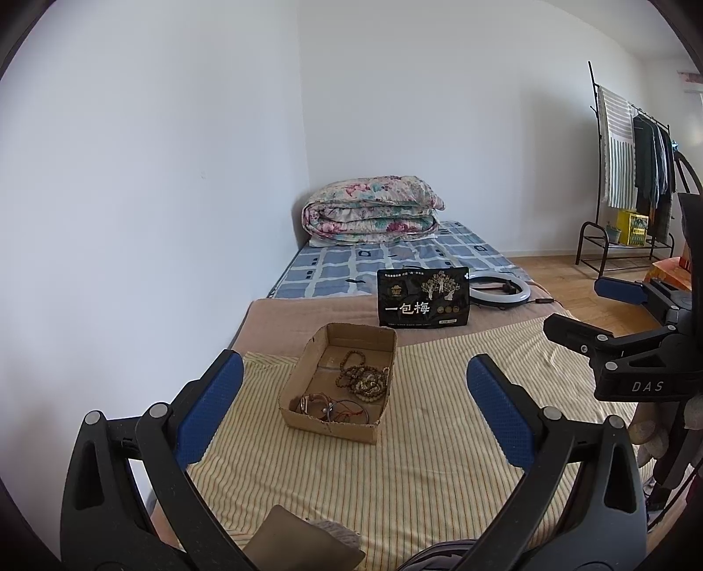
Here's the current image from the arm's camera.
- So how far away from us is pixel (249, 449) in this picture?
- The camera is 0.367 m from pixel (249, 449).
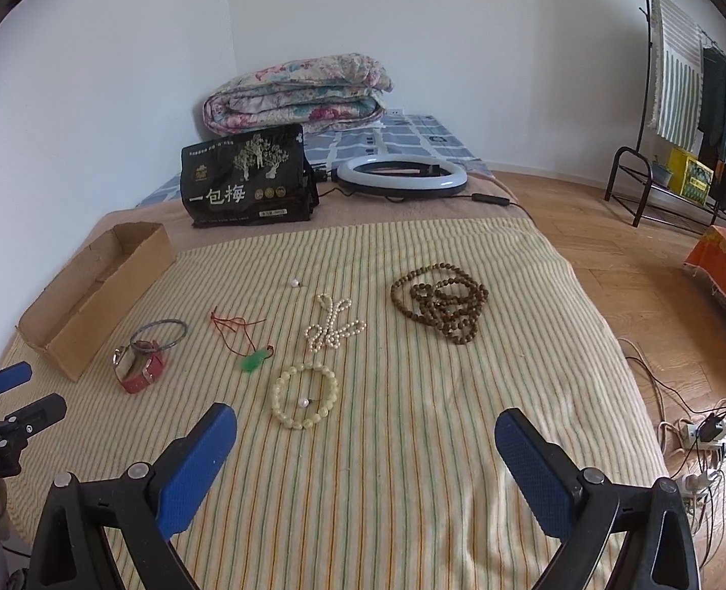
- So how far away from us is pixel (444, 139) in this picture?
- The camera is 0.977 m from pixel (444, 139).
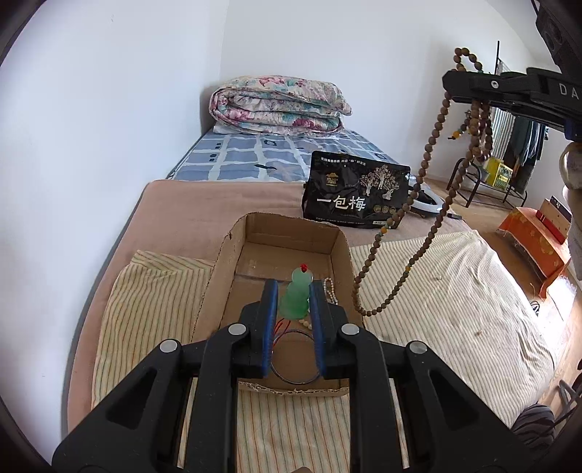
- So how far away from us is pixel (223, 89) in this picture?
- The camera is 0.880 m from pixel (223, 89).
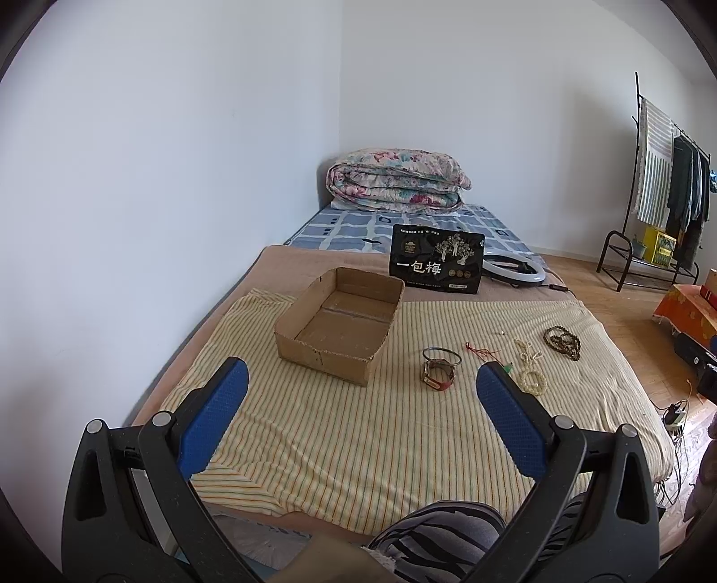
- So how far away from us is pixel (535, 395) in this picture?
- The camera is 0.368 m from pixel (535, 395).
